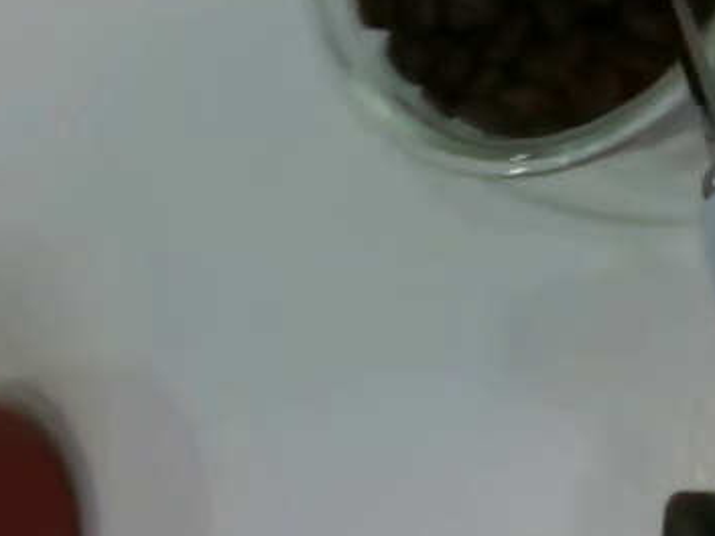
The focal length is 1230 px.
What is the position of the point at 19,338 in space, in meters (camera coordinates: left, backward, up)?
(0.107, -0.387, -0.022)

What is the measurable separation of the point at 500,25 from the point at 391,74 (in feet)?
0.069

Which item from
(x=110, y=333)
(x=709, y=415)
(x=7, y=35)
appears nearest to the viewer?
(x=709, y=415)

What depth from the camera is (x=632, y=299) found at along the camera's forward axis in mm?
255

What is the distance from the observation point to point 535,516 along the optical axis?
267 mm

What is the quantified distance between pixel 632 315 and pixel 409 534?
7.6cm

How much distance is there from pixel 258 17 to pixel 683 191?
12.9cm

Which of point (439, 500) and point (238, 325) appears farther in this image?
point (238, 325)

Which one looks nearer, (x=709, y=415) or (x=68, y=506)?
(x=709, y=415)

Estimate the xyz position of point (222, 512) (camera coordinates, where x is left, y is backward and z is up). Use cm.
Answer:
(3.6, -32.7, -6.5)

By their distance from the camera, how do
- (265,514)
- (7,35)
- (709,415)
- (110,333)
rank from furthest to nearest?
(7,35) > (110,333) > (265,514) > (709,415)

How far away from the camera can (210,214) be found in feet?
1.096

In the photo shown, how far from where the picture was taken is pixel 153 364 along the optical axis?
347mm

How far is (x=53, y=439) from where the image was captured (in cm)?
37.3

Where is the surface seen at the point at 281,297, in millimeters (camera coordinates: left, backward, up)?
(20, -316, -8)

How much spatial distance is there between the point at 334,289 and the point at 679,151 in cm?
9.4

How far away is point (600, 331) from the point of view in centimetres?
25.9

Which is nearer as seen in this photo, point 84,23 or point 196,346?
point 196,346

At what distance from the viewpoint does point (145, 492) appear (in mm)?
346

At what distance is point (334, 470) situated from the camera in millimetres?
303

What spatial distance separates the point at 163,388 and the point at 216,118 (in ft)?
0.252

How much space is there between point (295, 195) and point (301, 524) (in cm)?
8.3

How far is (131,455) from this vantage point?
35.1cm
